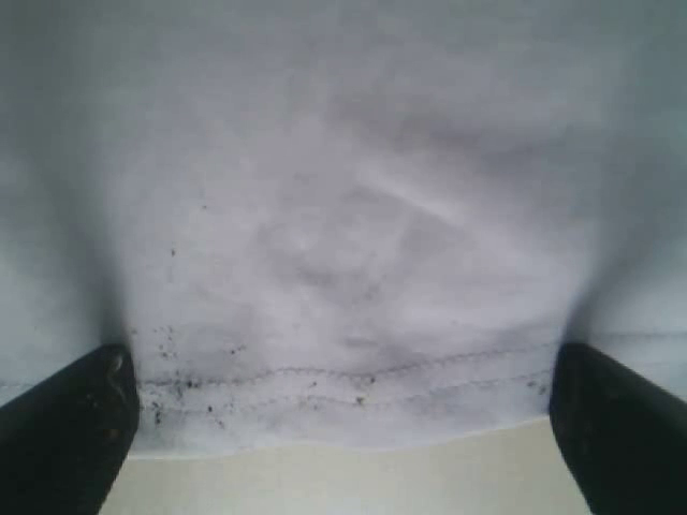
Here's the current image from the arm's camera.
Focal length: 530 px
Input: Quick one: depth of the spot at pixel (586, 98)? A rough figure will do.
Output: 11 cm
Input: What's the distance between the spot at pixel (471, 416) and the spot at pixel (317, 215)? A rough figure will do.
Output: 6 cm
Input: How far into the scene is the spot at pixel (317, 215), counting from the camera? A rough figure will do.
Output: 11 cm
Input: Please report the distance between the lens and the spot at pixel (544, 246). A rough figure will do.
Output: 11 cm
